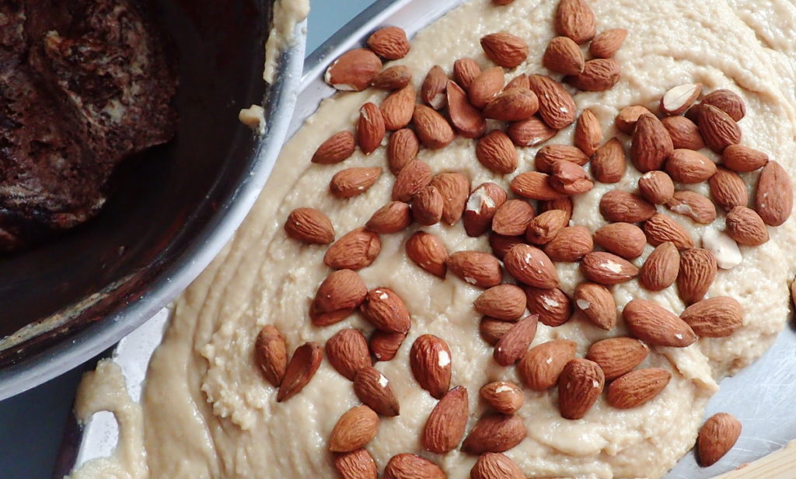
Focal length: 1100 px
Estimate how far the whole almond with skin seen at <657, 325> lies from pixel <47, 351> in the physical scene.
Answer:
0.188 m
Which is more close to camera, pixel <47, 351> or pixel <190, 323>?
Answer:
pixel <47, 351>
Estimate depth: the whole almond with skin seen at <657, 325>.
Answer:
0.357 m
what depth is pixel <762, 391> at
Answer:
0.390 m
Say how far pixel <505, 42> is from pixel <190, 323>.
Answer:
0.146 m
